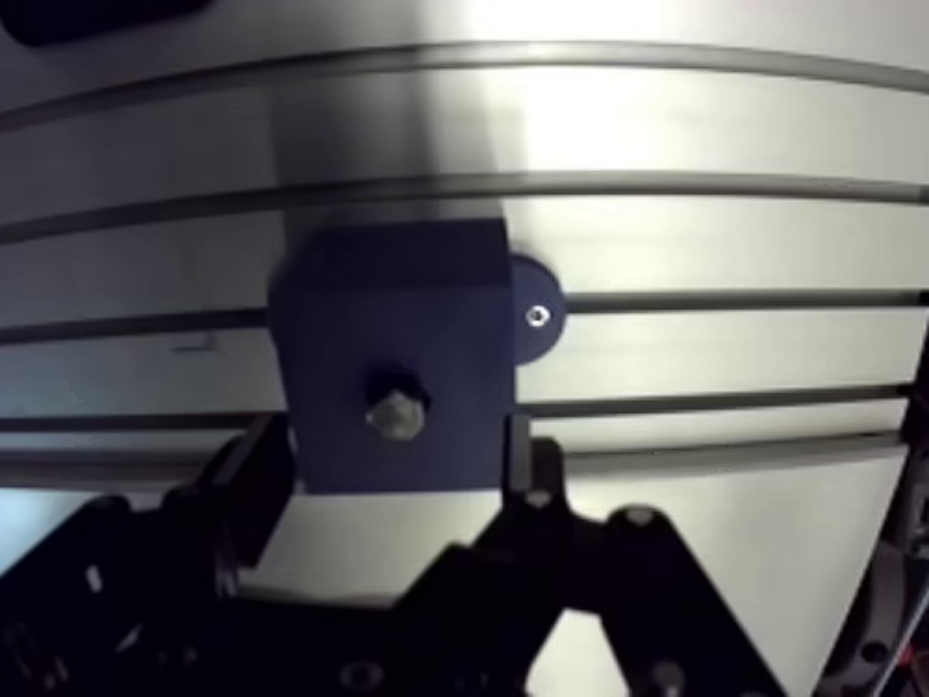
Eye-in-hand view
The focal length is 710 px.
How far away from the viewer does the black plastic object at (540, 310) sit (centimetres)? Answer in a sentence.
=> The distance from the camera to the black plastic object at (540, 310) is 27.3 cm.
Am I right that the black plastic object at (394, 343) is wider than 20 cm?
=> No
